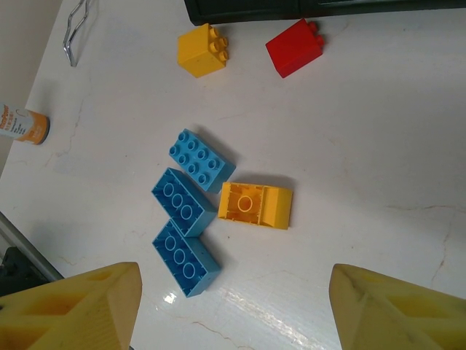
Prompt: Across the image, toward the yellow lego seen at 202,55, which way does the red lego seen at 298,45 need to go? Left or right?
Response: Left.

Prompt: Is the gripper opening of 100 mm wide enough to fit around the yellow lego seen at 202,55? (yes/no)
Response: Yes.

